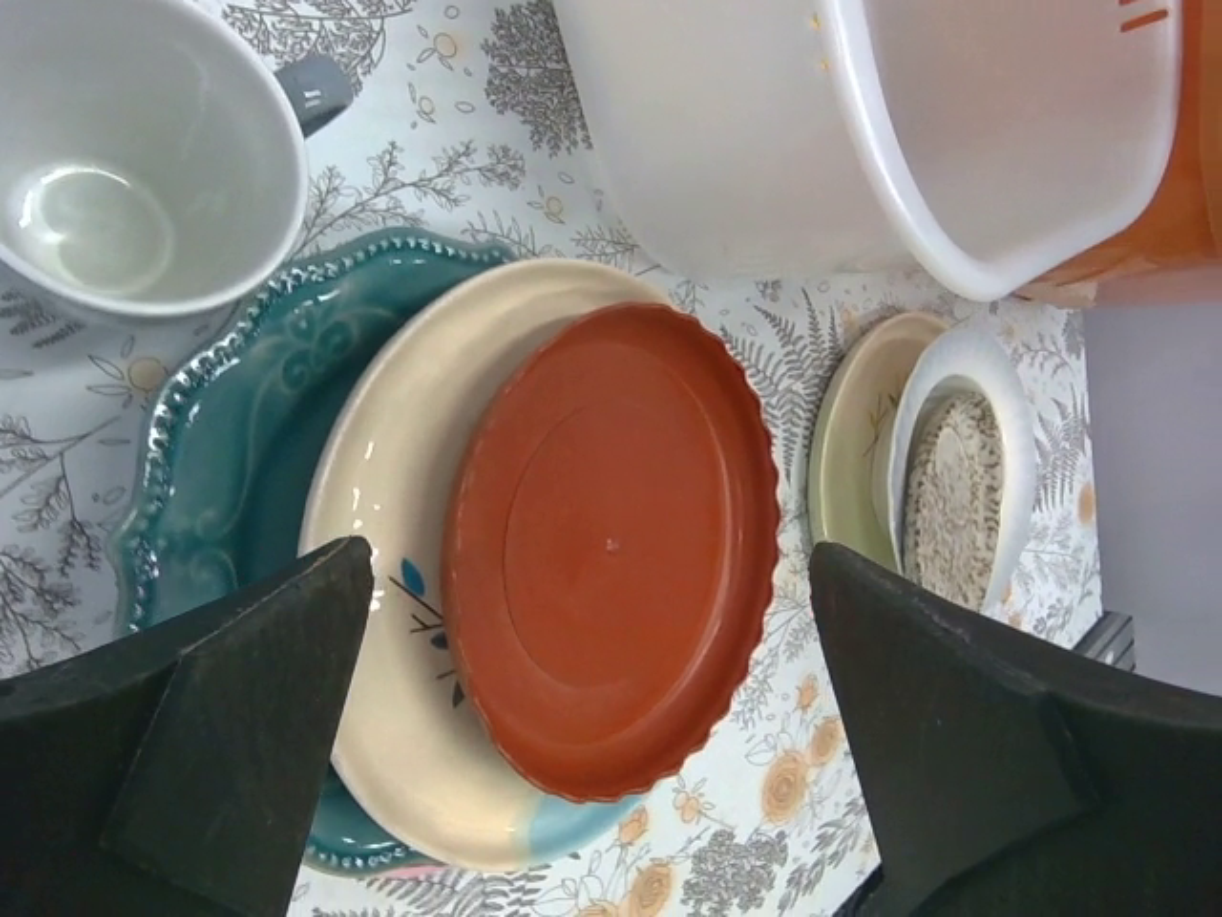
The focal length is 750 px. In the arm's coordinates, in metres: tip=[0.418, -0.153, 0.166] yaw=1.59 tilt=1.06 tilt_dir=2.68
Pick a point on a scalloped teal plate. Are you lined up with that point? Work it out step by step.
Scalloped teal plate: at (231, 453)
Where the gripper would land if lowered straight down: (404, 528)
Offset right in the picture ≈ -0.044 m
Offset up in the picture ≈ 0.021 m
Picture right, in the arm's axes = (cos(yaw), sin(yaw)) = (cos(1.59), sin(1.59)) = (-0.019, 1.000)
Picture up, in the arm's axes = (-sin(yaw), cos(yaw)) = (-1.000, -0.019)
Move = offset right × picture right + offset up × picture up = -0.044 × (-0.019, 1.000) + 0.021 × (-1.000, -0.019) = (-0.020, -0.044) m
Goal = tip + move = (0.418, -0.153) + (-0.020, -0.044) = (0.398, -0.197) m
Distance to move = √((-0.020)² + (-0.044)²) = 0.048 m
Lined up (within 0.02 m)? 0.048 ≥ 0.02, so no
